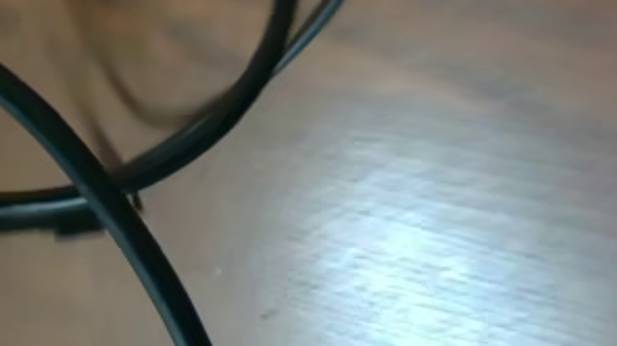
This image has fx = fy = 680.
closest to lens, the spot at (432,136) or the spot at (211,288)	spot at (432,136)
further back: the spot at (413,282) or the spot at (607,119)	spot at (413,282)
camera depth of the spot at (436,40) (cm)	18
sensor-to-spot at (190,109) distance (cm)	22
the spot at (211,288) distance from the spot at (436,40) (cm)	12
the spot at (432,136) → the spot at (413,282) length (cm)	5
